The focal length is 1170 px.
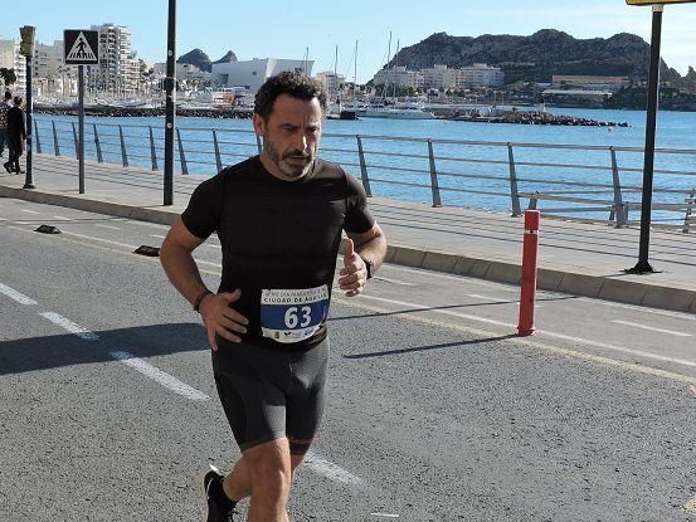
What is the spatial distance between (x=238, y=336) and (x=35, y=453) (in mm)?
2508

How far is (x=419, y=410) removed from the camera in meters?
6.84

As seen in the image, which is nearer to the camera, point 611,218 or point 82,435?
point 82,435

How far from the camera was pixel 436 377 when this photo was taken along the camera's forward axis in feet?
25.4

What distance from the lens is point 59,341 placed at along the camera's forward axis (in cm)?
860

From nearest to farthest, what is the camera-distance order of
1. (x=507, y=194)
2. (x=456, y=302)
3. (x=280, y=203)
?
(x=280, y=203), (x=456, y=302), (x=507, y=194)

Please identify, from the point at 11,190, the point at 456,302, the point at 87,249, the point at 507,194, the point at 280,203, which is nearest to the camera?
the point at 280,203

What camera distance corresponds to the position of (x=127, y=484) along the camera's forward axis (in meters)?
5.33

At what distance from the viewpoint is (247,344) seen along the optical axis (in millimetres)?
3780

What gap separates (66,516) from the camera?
4.90 m

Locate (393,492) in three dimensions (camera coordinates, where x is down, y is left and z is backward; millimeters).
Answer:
(1045, -204, -5299)

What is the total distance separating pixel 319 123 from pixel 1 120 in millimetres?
27781

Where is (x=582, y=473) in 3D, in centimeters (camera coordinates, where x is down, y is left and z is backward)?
(103, -113, -569)

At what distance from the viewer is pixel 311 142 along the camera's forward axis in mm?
3756

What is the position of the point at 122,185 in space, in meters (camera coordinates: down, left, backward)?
(-1.73, 5.16, -26.74)

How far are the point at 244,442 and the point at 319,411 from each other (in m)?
0.32

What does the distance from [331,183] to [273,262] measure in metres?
0.34

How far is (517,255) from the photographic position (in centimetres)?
1471

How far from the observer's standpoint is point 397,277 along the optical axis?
44.0ft

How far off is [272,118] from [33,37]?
24.0 m

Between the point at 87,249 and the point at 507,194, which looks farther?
the point at 507,194

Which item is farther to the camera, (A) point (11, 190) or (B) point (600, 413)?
(A) point (11, 190)

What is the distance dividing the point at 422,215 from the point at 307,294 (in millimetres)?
17147
